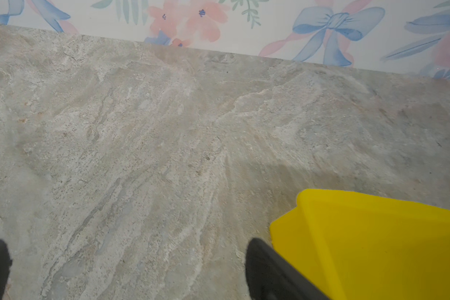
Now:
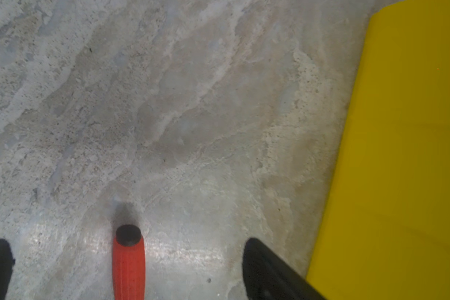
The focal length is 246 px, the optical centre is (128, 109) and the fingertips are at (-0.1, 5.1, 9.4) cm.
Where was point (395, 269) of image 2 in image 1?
out of view
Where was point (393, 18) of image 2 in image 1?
[279, 227]
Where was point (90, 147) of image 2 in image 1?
out of view
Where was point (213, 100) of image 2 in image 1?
[198, 288]
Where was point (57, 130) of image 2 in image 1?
out of view
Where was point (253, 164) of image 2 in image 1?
out of view
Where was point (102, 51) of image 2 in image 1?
[130, 261]
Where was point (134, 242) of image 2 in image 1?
out of view
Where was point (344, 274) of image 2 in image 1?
out of view
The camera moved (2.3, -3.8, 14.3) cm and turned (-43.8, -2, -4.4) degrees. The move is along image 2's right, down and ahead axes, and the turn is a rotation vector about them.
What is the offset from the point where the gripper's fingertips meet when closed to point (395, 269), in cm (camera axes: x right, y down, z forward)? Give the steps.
Same point in image 1: out of view, so can't triangulate
Depth by eye ≈ 11.1 cm
Right of the camera ≈ 12.1 cm
Down from the camera ≈ 6.7 cm
Offset = (right, down, depth) − fingertips = (12.1, 6.7, 11.1) − (-0.1, 5.1, 9.4) = (12.2, 1.6, 1.7) cm
Is that point where the fingertips would close? no
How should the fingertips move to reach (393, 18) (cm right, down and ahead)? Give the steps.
Same point in image 1: (279, 227)
Lens distortion: small
Without the rotation = (279, 227) rotated by (43.8, 2, 4.4) degrees = (279, 40)
Disparity in x = 279 − 393 = -114 px
Pixels from centre = 279 − 128 = 151 px
Depth = (focal length × move right − pixels from centre × move ahead) / disparity = (246 × 2.3 − 151 × 14.3) / (-114) = (565.8 − 2159.3) / (-114) = -1593.5 / (-114) = 14.0 cm
Right of the camera ≈ 15.1 cm
Down from the camera ≈ -4.8 cm
Offset = (right, down, depth) − fingertips = (15.1, -4.8, 14.0) − (-0.1, 5.1, 9.4) = (15.2, -9.9, 4.6) cm
Is that point where the fingertips would close? no
